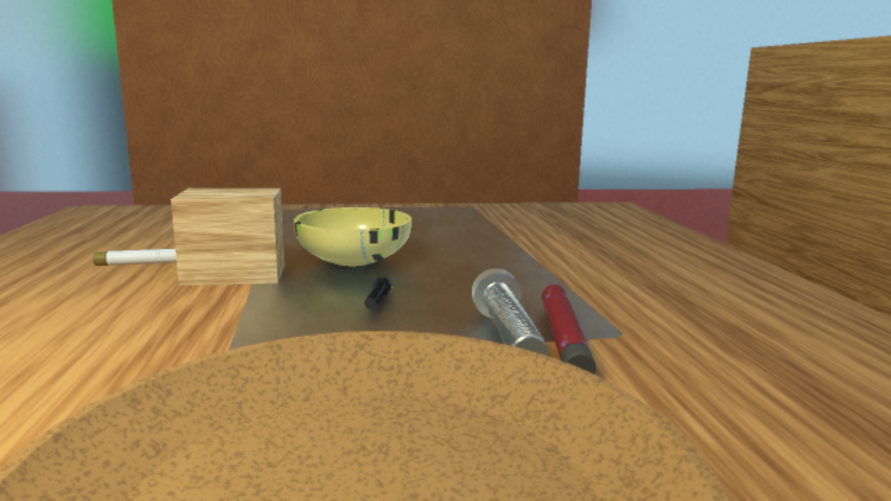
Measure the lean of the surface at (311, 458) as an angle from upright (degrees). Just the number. 90
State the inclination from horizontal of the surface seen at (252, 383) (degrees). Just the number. 31
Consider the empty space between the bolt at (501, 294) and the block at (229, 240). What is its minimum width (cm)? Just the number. 15.4
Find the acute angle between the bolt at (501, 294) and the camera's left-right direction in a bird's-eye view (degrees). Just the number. 84
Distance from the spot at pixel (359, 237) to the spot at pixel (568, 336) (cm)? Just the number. 20.4
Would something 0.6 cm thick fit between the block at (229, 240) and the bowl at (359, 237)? yes
